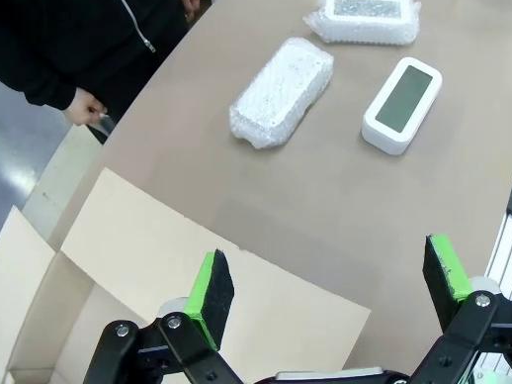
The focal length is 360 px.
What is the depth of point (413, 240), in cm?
44.4
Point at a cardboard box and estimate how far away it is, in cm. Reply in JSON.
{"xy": [130, 255], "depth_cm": 34.2}
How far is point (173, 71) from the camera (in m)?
0.570
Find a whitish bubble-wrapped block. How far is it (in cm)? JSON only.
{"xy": [265, 116], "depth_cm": 46.8}
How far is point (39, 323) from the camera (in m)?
0.331
